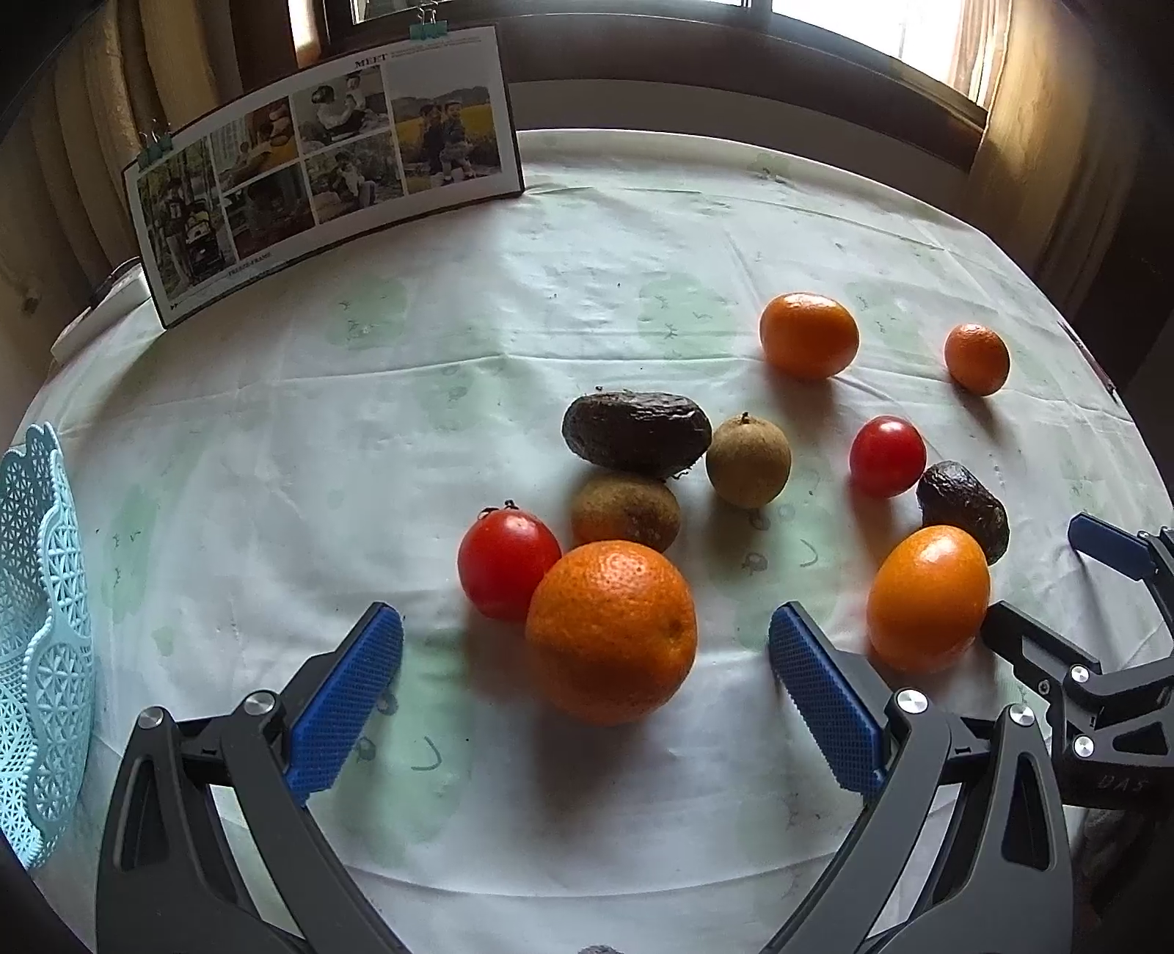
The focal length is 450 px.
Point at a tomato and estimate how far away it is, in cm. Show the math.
Location: (508, 563)
Endpoints: (475, 609), (531, 513)
Apparent size = √((531 − 475)² + (609 − 513)²) = 111 px
Actual size ≈ 2.7 cm
Distance = focal length × actual size ÷ apparent size = 450 × 2.7 ÷ 111 = 10.9 cm
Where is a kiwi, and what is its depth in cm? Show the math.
Location: (626, 511)
Endpoints: (570, 506), (681, 516)
Apparent size = √((681 − 570)² + (516 − 506)²) = 111 px
Actual size ≈ 2.9 cm
Distance = focal length × actual size ÷ apparent size = 450 × 2.9 ÷ 111 = 11.8 cm
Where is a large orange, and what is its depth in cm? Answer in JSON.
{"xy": [611, 632], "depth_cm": 7.9}
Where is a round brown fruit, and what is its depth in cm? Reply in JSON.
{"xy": [747, 461], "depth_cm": 12.1}
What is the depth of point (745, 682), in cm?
10.4
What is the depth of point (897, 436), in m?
0.12
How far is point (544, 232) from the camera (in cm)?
23.3
